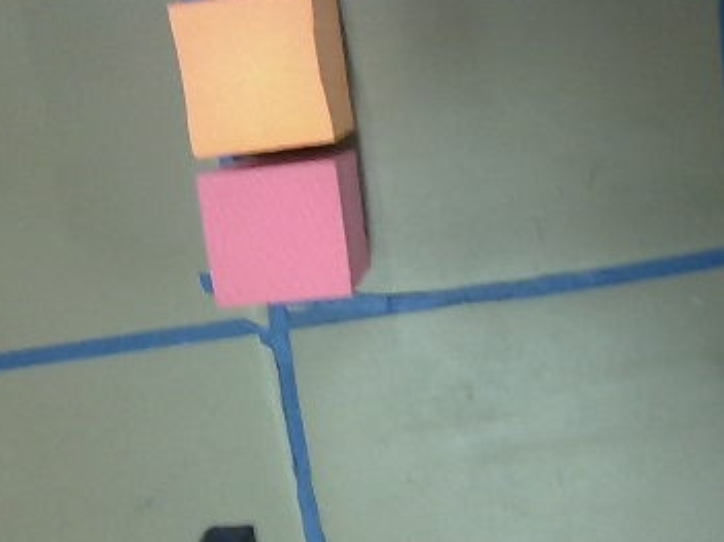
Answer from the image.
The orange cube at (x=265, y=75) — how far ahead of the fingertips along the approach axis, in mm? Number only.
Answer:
244
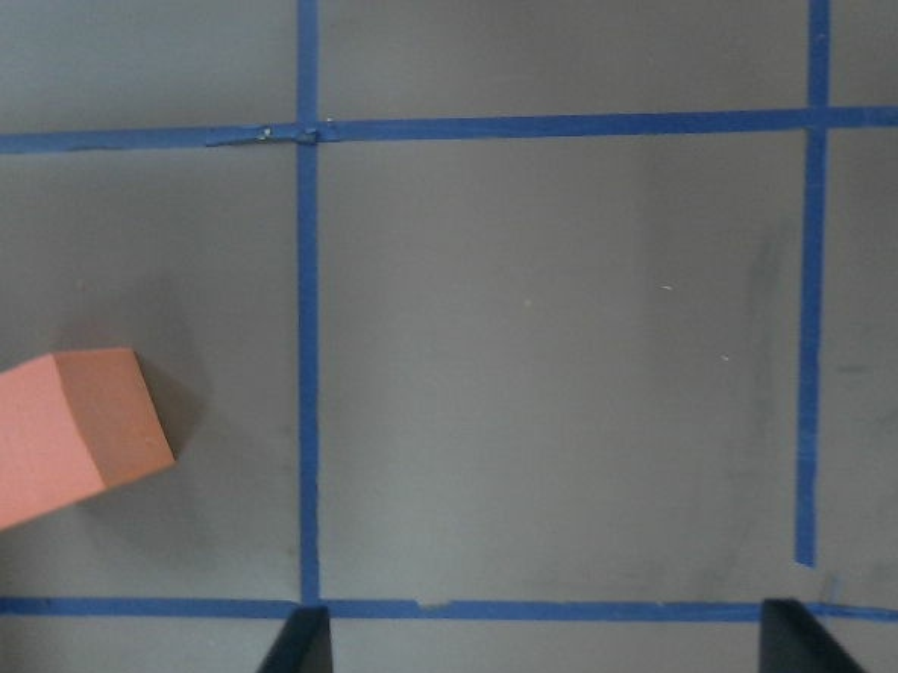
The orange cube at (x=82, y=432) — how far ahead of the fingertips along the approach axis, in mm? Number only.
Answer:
138
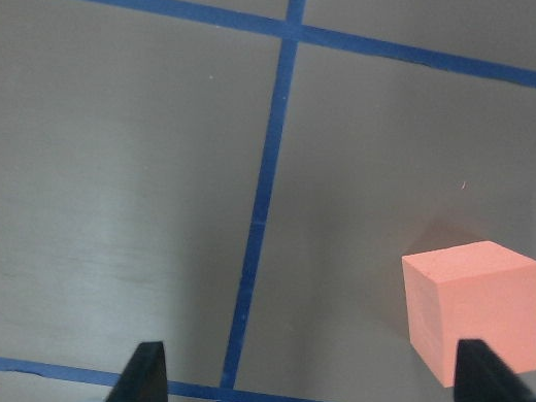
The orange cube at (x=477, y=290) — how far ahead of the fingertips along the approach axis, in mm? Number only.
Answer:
108
